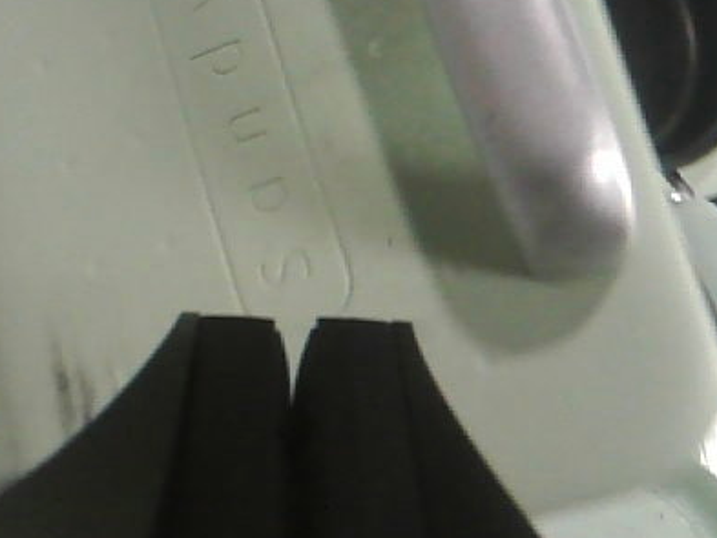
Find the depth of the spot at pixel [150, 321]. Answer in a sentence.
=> Relative to the camera, the spot at pixel [150, 321] sits at a depth of 18.7cm.
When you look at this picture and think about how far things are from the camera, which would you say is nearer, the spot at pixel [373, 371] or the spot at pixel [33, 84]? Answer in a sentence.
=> In the depth comparison of the spot at pixel [373, 371] and the spot at pixel [33, 84], the closer one is the spot at pixel [373, 371].
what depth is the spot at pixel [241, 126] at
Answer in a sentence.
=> Measured from the camera, the spot at pixel [241, 126] is 17.7cm away.
